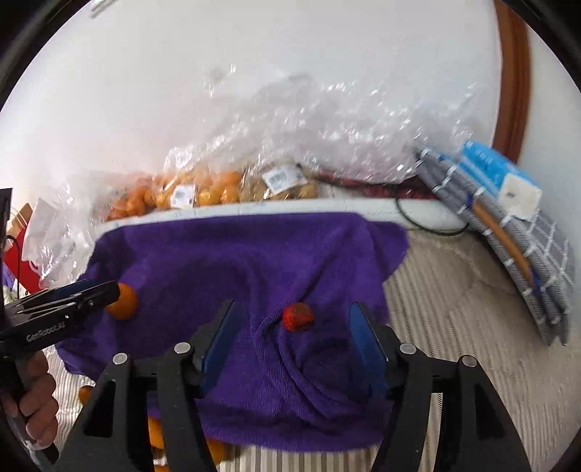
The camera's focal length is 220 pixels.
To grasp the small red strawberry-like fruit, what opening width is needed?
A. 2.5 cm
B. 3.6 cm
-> A
